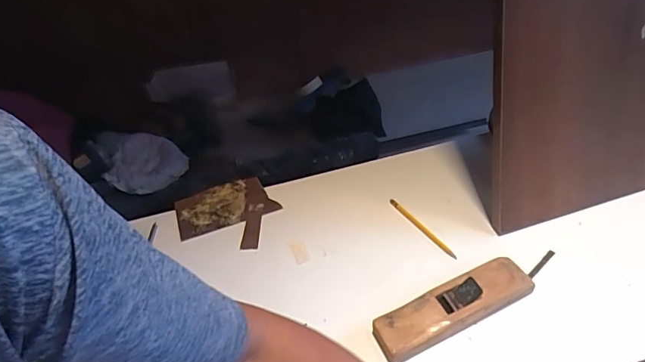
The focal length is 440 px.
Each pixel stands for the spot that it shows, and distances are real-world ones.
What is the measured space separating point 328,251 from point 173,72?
2.140 ft

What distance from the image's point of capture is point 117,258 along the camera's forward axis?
0.850 ft

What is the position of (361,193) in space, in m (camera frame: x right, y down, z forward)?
(0.073, 0.024, 0.823)

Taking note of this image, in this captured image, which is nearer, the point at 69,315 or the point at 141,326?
the point at 69,315

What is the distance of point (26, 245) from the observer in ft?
0.67

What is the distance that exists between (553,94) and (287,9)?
0.56 meters

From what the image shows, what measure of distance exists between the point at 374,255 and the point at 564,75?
1.466 feet

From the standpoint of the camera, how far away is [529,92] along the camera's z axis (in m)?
0.77

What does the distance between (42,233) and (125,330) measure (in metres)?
0.08

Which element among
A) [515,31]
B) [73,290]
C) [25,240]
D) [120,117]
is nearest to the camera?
[25,240]

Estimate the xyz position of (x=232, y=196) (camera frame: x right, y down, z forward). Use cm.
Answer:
(-16.7, 2.8, 83.0)

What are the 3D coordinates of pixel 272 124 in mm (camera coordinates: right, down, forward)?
(-129, -147, 1152)

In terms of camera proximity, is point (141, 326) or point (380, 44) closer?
point (141, 326)

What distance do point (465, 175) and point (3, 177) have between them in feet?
2.46

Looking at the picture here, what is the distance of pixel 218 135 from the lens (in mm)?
1131

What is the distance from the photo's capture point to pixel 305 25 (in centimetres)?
101.8

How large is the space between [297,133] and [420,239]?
50.9 cm

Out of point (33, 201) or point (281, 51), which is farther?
point (281, 51)

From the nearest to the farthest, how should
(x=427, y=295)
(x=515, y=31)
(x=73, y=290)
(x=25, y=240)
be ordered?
(x=25, y=240)
(x=73, y=290)
(x=427, y=295)
(x=515, y=31)

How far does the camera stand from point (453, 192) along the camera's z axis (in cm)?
80.4

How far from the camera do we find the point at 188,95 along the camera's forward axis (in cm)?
114.0

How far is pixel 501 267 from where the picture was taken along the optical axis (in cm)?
63.4

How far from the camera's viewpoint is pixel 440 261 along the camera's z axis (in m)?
0.69
